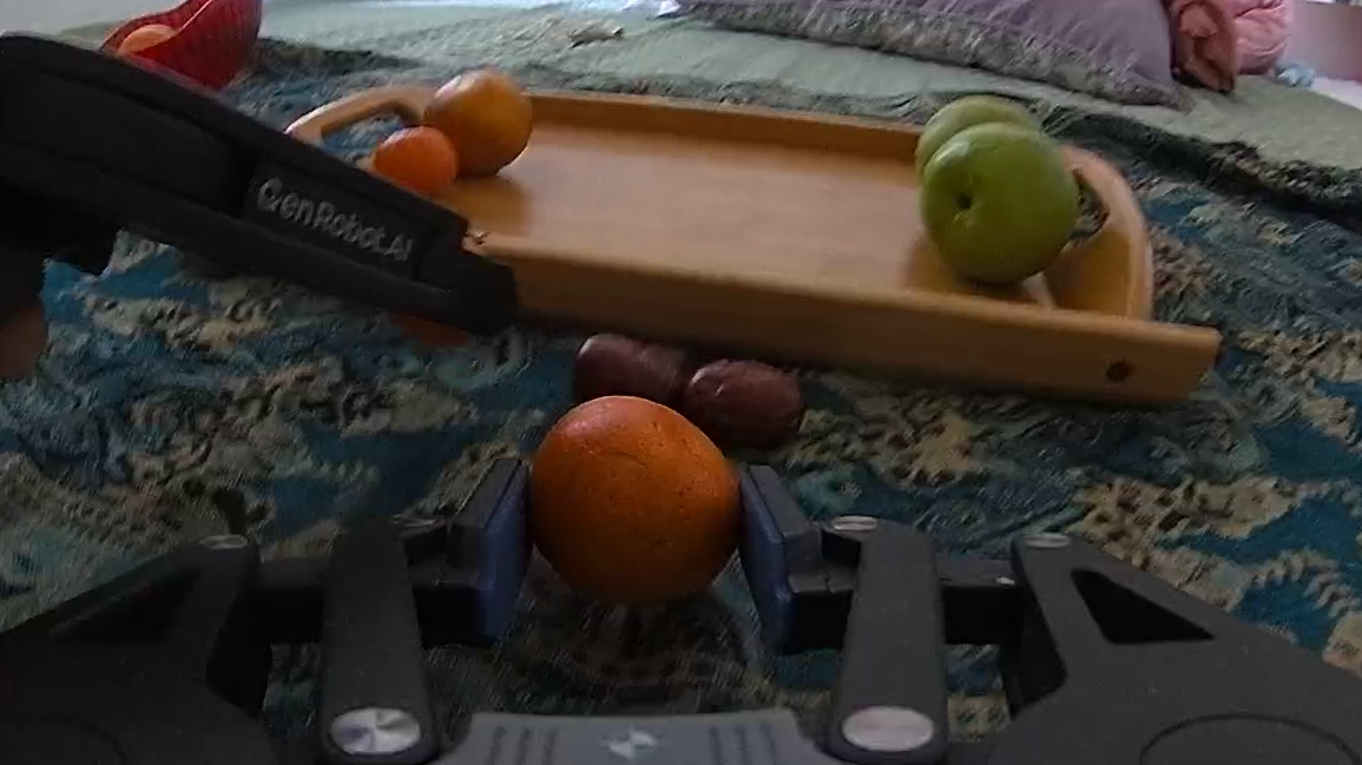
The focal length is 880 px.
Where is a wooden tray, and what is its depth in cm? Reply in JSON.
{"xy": [735, 231], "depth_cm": 34.2}
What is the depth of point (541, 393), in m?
0.237
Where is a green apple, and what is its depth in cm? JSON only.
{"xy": [997, 189], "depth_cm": 27.6}
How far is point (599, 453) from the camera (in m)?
0.121
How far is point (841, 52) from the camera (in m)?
0.967
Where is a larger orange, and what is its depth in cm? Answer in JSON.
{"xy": [630, 492], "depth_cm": 11.8}
